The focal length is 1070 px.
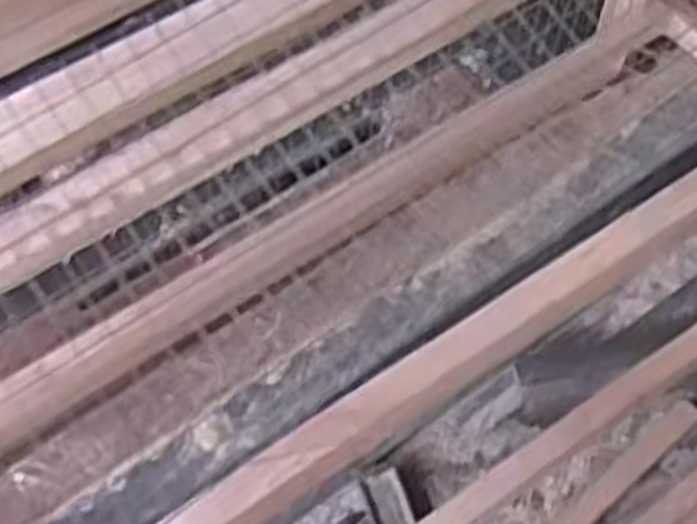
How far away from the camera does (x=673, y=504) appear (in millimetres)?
673

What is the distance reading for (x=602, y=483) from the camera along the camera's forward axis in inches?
26.86

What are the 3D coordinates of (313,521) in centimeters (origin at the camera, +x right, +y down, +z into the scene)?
(-2.2, 16.6, 69.9)

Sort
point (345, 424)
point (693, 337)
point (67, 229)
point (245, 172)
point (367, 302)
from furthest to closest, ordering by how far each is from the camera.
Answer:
point (245, 172)
point (367, 302)
point (693, 337)
point (67, 229)
point (345, 424)

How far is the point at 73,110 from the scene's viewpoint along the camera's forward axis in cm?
48.5

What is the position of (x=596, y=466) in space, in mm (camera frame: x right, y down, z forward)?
(160, 131, 690)

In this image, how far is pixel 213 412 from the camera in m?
0.685

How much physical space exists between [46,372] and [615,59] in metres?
0.459

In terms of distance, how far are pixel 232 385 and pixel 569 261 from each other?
31.3 centimetres

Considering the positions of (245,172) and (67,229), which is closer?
(67,229)

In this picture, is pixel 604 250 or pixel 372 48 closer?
pixel 604 250

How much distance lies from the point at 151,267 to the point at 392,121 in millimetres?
217

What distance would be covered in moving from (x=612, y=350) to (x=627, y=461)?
0.087 meters

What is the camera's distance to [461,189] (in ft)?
2.483

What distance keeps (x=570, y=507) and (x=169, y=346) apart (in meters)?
0.281

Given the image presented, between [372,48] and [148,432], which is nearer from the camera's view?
[372,48]

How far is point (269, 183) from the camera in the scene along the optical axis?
2.644 ft

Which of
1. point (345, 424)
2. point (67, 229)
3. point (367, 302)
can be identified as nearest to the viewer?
point (345, 424)

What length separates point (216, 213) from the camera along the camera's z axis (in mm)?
803

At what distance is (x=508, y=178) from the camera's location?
0.753 meters

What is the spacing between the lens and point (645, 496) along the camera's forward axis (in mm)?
677

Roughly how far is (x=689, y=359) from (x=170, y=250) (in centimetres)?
38.5

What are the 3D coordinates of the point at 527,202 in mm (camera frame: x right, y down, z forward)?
(126, -42, 743)
